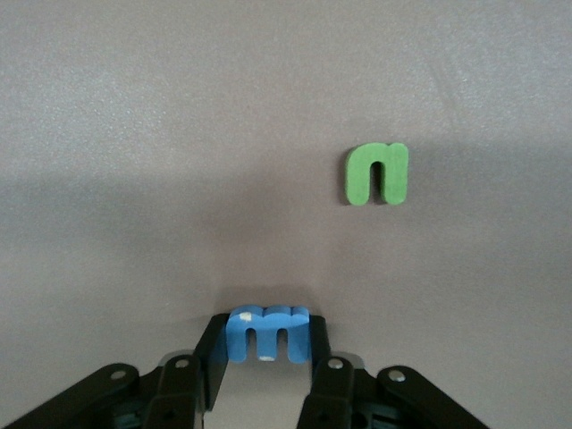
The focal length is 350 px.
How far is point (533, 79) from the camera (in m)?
0.13
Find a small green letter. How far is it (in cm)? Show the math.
Position in the image: (391, 155)
Endpoints: (346, 174), (407, 174)
Span in the image = 407 - 346 = 61 px
Actual span ≈ 2.3 cm
Depth = focal length * actual span / span in the image = 350 * 2.3 / 61 = 13.2 cm
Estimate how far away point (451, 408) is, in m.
0.09
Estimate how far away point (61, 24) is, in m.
0.13
